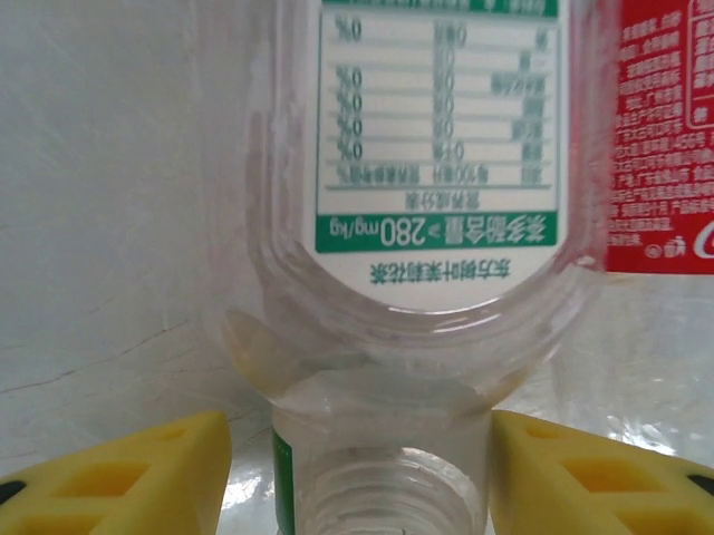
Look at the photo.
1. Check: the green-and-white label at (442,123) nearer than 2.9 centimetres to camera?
no
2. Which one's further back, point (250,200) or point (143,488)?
point (250,200)
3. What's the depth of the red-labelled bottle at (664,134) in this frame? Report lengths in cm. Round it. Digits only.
7
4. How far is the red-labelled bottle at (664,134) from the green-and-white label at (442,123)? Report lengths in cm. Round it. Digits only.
4
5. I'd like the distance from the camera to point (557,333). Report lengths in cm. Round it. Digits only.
12
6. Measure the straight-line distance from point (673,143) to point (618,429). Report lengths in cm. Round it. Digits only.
9
